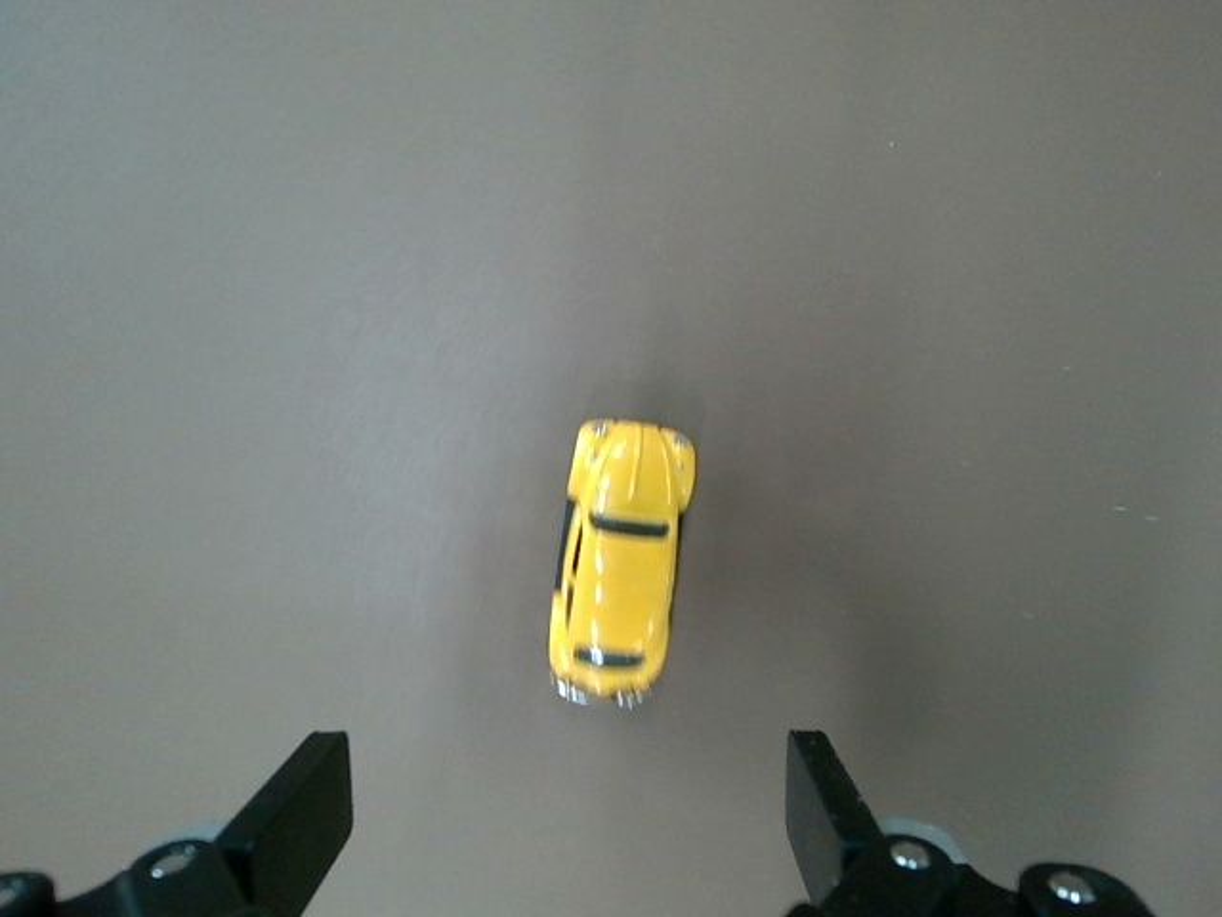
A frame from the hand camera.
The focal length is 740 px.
Would the yellow beetle car near (634, 469) make it through a 26 mm-wide passage? True or false?
false

So how long's the yellow beetle car near (634, 469)?
107 mm

What is the depth value of the yellow beetle car near (634, 469)?
270 mm

